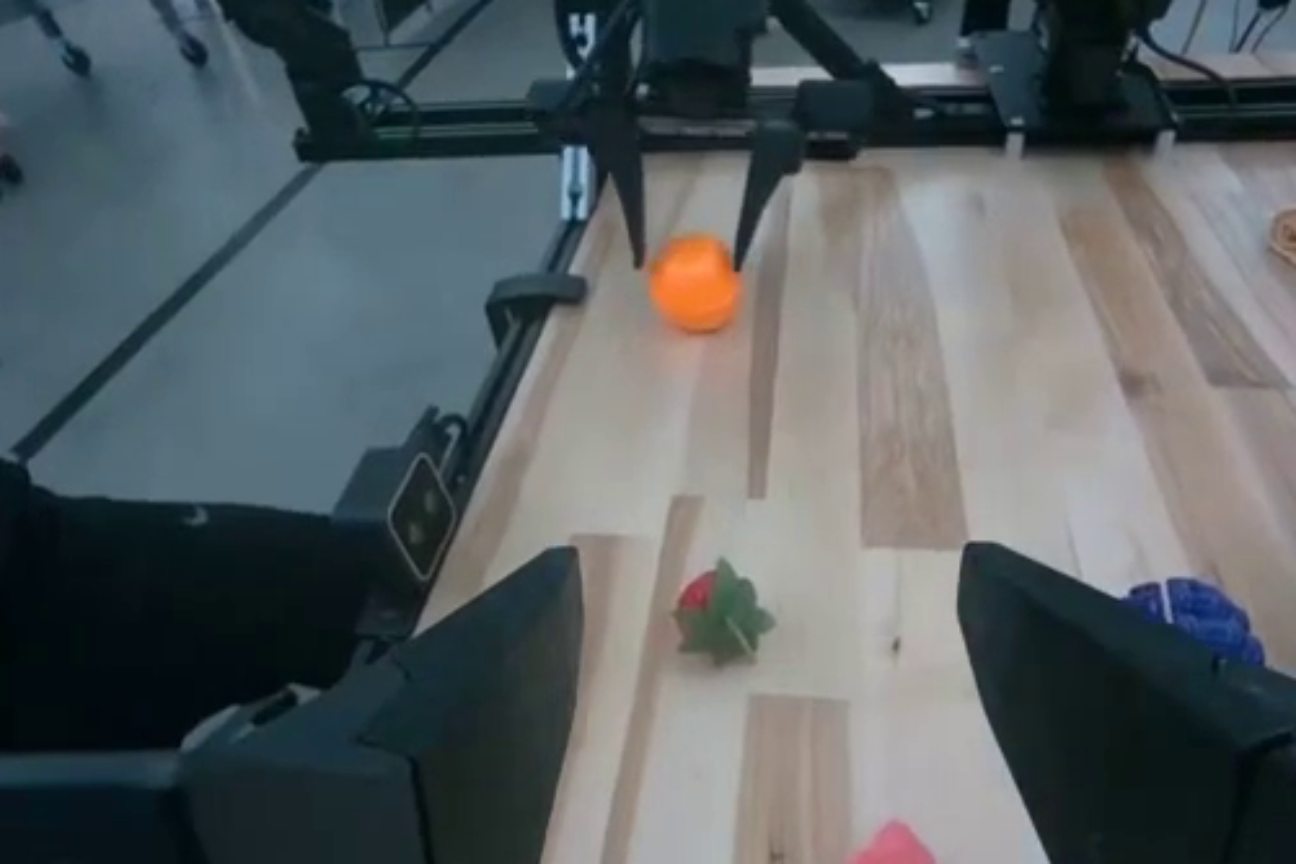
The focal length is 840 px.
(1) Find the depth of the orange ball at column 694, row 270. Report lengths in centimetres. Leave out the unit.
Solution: 47.0
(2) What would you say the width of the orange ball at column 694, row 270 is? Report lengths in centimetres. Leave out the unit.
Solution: 5.2
